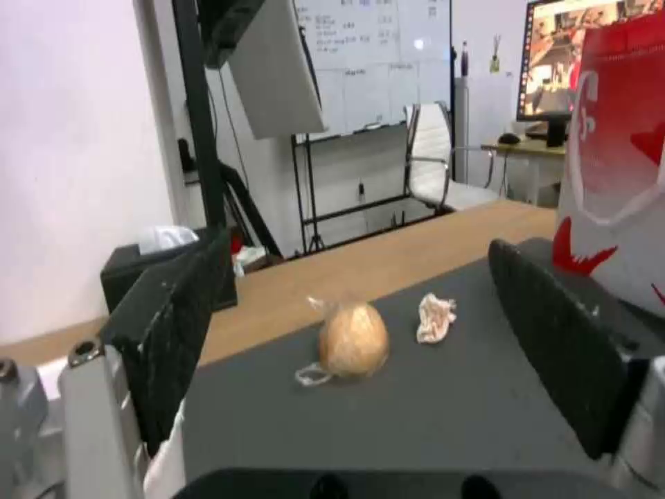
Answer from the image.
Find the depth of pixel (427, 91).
About 317.6 cm from the camera.
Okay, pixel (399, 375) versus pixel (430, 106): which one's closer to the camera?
I'd say pixel (399, 375).
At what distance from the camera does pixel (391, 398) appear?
It's 38.0 cm away.
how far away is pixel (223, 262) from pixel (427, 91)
My estimate is 339.0 cm.
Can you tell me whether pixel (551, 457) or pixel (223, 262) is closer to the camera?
Pixel (223, 262), I think.
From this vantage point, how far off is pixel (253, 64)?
Its depth is about 172.0 cm.
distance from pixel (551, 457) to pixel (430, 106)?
roughly 268.1 cm
